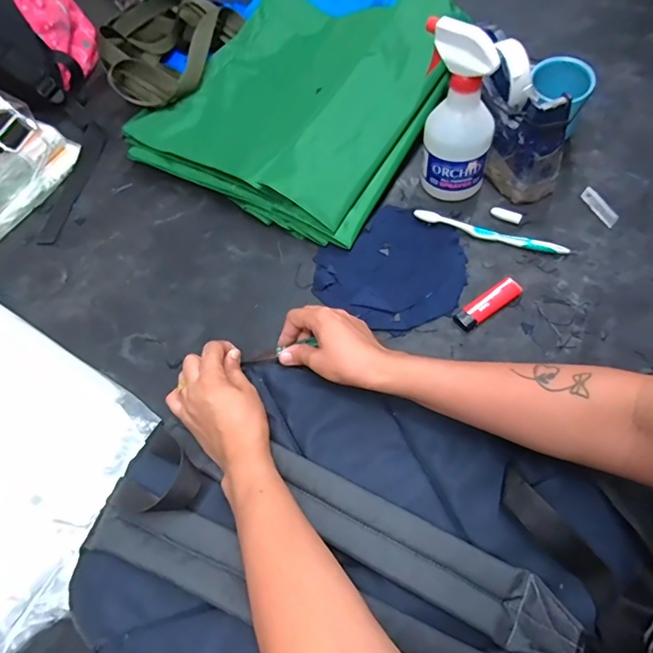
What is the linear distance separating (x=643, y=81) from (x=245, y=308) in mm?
650

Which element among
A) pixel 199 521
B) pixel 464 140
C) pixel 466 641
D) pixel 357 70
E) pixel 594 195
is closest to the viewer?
pixel 466 641

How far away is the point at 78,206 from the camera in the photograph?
2.144 ft

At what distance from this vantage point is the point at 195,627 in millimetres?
366

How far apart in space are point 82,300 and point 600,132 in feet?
2.316

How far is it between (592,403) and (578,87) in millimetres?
429

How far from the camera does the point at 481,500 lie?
0.393 m

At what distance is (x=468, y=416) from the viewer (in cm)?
38.5

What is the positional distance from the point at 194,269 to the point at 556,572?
493 millimetres

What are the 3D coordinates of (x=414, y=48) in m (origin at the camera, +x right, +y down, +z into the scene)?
(0.116, -0.362, 0.591)

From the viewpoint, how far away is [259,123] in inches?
27.44

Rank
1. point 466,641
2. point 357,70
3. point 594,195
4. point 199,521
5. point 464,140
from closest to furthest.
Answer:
point 466,641 → point 199,521 → point 464,140 → point 594,195 → point 357,70

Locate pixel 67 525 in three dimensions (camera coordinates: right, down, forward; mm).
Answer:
(-231, 178, 412)

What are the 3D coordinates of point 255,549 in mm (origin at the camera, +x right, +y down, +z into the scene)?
(-48, 152, 309)

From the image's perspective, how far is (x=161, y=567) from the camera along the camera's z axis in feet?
1.221

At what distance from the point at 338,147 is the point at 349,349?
0.928 feet

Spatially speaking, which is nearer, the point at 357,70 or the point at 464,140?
the point at 464,140

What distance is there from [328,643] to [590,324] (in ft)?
1.293

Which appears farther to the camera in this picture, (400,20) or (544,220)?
(400,20)

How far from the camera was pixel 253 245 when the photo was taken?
0.581m

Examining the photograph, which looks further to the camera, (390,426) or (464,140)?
(464,140)

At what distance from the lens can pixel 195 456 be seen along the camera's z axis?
0.433 m

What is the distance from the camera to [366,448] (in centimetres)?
42.6
